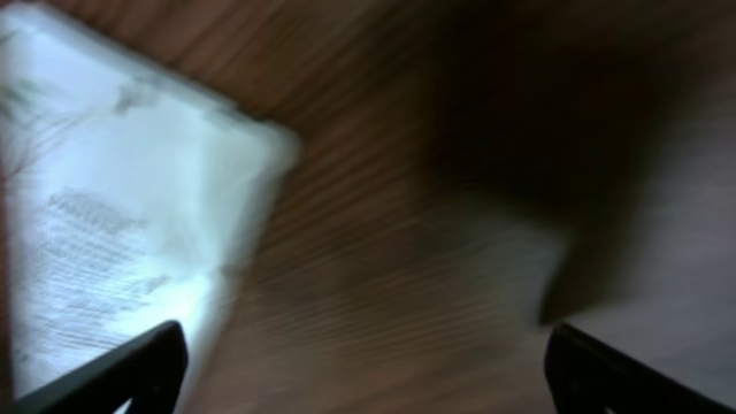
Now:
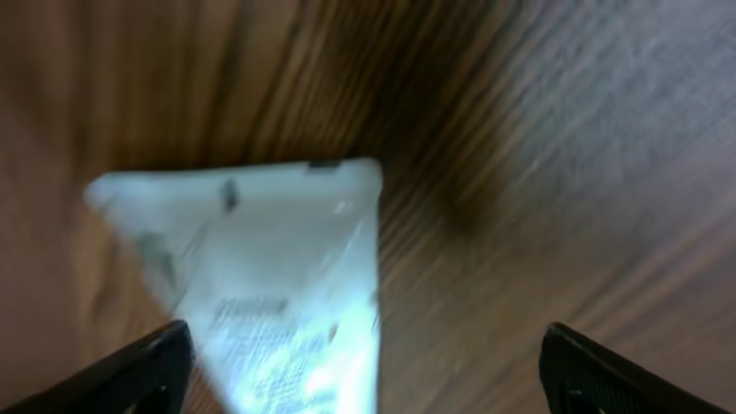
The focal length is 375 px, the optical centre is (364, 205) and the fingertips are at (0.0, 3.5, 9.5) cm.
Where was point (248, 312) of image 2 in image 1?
[85, 215]
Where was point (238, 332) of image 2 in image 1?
[65, 229]
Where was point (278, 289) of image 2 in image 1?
[132, 207]
